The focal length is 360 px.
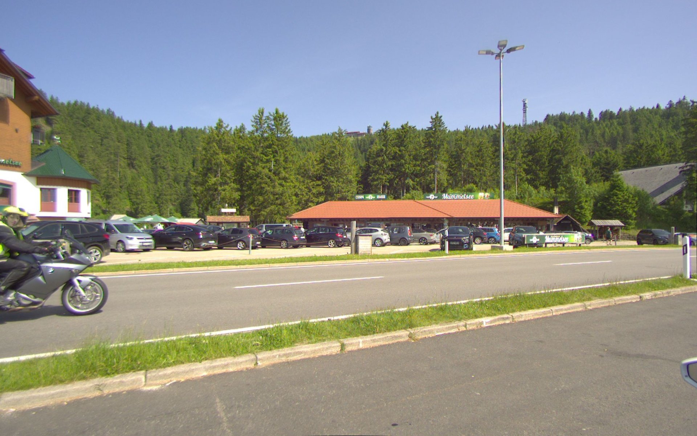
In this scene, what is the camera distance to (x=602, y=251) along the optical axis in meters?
19.1

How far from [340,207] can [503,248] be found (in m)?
40.5

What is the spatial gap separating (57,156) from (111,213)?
20731 mm

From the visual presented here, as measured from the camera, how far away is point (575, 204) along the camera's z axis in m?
56.3

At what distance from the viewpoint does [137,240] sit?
20.2 m

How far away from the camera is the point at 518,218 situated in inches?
2135

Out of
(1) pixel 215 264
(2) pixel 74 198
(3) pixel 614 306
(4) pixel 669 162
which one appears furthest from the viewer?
(4) pixel 669 162

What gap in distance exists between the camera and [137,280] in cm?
871

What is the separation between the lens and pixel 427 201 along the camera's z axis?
57754 mm

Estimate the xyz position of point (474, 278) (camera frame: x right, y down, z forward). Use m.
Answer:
(3.26, 1.48, 9.46)

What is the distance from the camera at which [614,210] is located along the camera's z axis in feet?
180

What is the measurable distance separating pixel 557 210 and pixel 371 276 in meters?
58.6

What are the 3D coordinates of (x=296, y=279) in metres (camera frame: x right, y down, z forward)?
(-1.36, 1.42, 8.94)

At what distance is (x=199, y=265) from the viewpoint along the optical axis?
37.4ft

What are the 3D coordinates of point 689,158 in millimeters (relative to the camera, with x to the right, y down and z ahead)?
(56729, -10015, 59923)

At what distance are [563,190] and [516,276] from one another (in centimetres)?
5909

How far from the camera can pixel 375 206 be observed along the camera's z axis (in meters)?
57.1

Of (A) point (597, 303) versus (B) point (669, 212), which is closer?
(A) point (597, 303)

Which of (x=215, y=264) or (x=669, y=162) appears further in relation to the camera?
(x=669, y=162)

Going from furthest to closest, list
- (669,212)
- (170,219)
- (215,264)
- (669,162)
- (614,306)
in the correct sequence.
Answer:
(669,162)
(669,212)
(170,219)
(215,264)
(614,306)

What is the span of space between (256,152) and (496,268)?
5170 centimetres

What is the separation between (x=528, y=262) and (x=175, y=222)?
40353 mm

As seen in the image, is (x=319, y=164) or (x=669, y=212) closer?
(x=669, y=212)
